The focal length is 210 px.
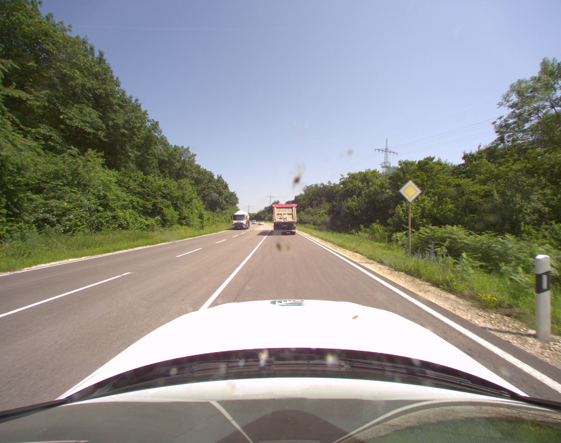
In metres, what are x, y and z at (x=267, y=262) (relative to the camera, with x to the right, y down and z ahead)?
(-0.62, 1.55, 7.77)

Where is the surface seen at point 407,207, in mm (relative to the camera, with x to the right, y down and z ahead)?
(8983, -926, 15365)

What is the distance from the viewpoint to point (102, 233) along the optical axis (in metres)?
15.5

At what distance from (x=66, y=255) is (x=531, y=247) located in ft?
56.4

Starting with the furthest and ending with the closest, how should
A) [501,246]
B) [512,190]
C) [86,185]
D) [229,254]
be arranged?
[86,185], [512,190], [229,254], [501,246]

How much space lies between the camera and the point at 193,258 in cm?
892

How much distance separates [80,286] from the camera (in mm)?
5194

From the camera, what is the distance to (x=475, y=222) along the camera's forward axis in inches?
514

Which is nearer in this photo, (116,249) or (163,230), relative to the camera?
(116,249)

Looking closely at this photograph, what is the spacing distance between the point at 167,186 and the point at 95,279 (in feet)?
74.0

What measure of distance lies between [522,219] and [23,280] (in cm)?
1706

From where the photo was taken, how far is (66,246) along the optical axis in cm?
1138

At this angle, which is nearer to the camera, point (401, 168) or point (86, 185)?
point (86, 185)

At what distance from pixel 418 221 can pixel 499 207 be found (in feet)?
15.1

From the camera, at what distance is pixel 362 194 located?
85.4ft

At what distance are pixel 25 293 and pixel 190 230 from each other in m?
24.7

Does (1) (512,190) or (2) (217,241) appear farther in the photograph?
(2) (217,241)

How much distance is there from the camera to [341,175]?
33.0m

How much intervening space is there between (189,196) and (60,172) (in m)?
18.0

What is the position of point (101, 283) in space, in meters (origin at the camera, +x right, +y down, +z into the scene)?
(-4.64, 1.58, 5.32)

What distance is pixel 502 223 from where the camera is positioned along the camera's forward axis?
30.3 feet

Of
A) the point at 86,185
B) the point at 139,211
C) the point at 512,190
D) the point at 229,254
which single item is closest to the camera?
the point at 229,254

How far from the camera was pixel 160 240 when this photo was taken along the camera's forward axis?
17.3m
